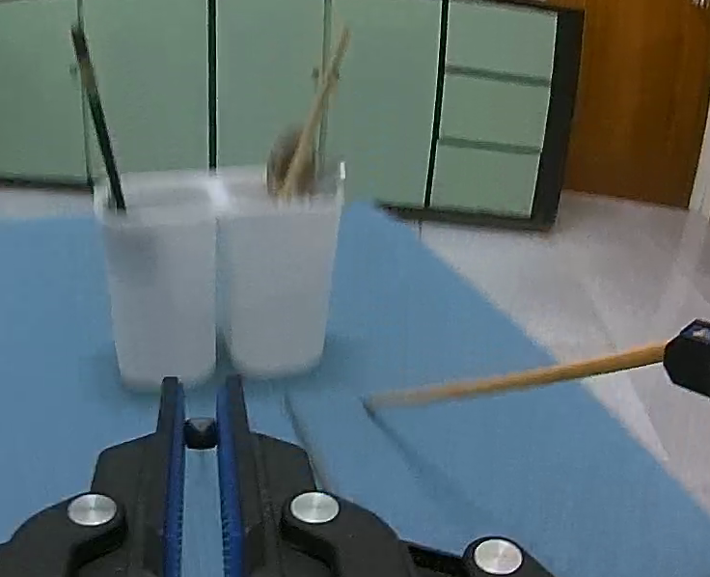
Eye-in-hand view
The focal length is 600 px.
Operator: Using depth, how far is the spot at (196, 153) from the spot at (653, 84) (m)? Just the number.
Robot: 1.97
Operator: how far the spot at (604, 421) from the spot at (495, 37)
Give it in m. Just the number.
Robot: 1.58
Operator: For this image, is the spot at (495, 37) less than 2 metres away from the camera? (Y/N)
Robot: Y
